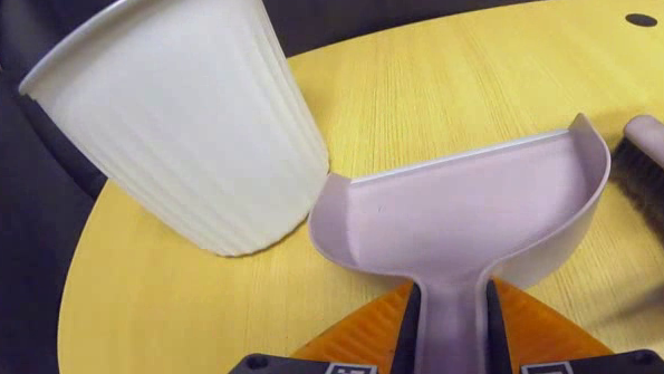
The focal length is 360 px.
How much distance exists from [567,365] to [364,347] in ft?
0.18

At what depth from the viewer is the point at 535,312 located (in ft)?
0.31

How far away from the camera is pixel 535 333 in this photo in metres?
0.08

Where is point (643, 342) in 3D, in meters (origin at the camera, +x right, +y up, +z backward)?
(0.173, -0.118, -0.135)

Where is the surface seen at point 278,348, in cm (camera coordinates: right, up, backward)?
(-4.9, -13.5, -24.2)

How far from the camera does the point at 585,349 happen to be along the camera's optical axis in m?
0.07

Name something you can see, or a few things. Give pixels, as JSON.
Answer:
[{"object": "pale dustpan", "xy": [460, 207]}, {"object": "yellow desktop", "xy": [460, 73]}, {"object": "white ribbed garbage bin", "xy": [181, 106]}]

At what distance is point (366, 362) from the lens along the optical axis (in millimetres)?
88

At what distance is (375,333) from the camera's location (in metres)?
0.10

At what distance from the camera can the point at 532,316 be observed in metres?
0.09

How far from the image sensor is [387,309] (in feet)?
0.39

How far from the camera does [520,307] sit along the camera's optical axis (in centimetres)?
10.1
